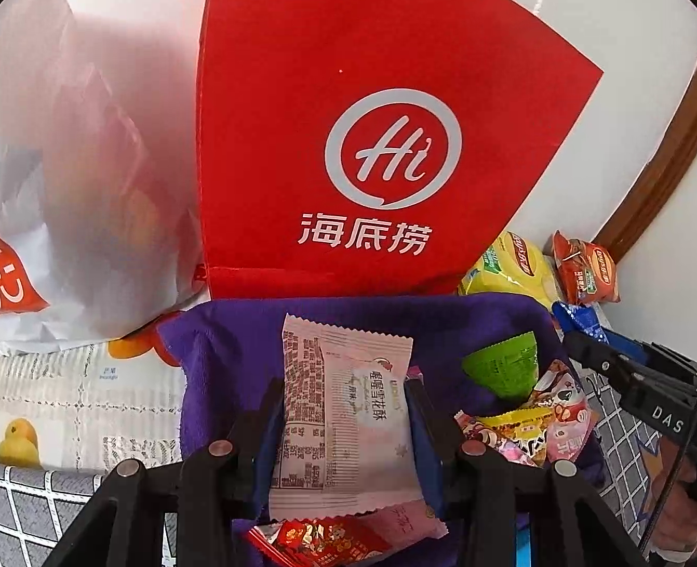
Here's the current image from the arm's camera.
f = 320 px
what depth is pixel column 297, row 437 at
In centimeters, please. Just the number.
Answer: 9
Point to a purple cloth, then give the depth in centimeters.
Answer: column 227, row 340, 21 centimetres
